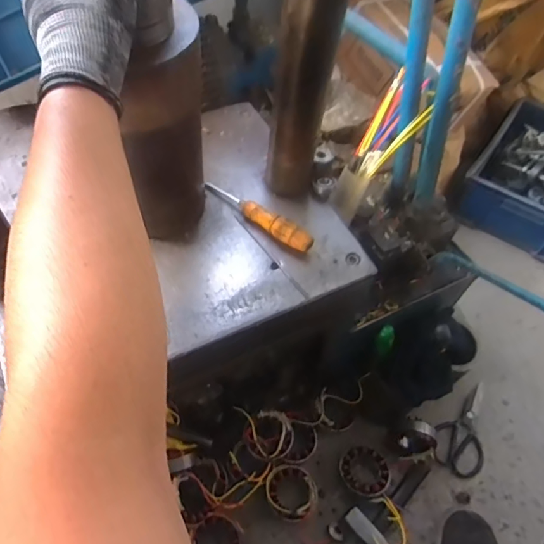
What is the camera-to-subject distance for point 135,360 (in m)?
0.216

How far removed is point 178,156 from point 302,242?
18.9 centimetres

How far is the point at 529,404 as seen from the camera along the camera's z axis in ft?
3.301

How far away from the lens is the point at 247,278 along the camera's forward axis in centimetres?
58.2

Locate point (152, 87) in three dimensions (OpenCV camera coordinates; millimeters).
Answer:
(-110, -169, 415)

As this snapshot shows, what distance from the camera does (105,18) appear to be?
0.323 metres

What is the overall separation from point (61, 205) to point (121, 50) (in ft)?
0.516

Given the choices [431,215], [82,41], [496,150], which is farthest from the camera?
[496,150]

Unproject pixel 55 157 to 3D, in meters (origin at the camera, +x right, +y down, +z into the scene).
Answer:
(-0.133, -0.070, 0.273)

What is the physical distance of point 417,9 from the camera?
0.563 m

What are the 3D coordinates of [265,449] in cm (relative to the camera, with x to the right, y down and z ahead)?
(-1.4, 32.4, 84.1)

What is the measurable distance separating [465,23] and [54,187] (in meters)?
0.481

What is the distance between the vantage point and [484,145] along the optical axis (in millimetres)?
1305

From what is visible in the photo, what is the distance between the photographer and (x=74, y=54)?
0.316 meters

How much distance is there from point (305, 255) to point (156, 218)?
0.200 metres

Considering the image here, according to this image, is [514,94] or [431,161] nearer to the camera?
[431,161]

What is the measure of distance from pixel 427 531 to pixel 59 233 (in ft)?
2.825

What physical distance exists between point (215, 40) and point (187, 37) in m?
0.477

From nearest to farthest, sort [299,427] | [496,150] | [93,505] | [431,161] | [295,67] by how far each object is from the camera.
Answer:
[93,505] → [295,67] → [431,161] → [299,427] → [496,150]

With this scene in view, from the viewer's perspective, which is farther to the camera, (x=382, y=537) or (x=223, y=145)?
(x=382, y=537)

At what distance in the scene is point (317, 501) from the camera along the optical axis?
840mm

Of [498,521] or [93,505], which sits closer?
[93,505]

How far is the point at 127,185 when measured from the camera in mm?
313
